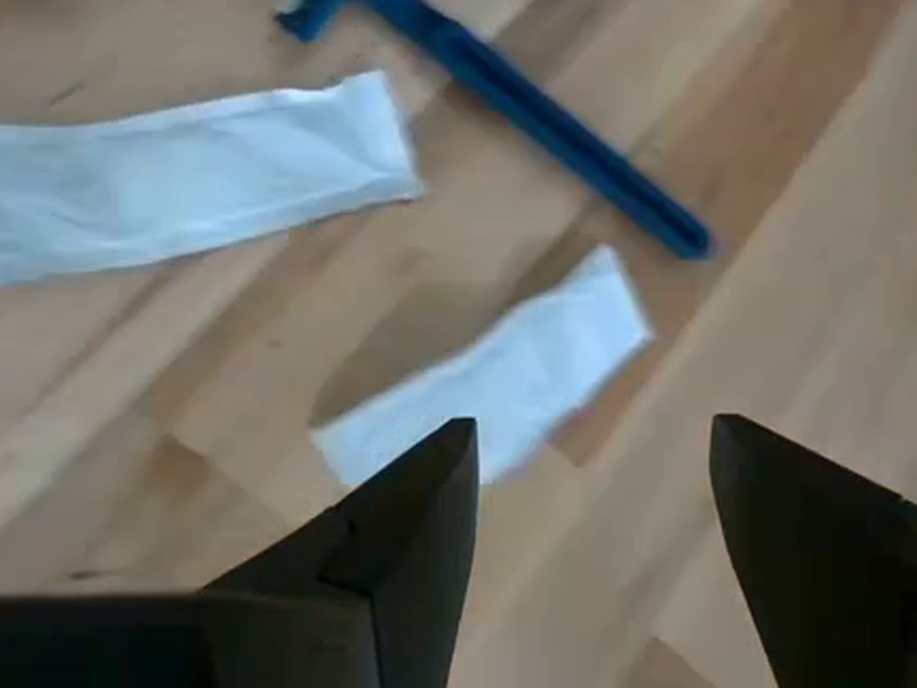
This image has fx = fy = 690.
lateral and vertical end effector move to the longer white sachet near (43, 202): left 10cm and up 3cm
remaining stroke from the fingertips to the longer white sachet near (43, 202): 3cm
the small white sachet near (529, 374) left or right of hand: left
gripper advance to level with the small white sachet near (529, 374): 5cm
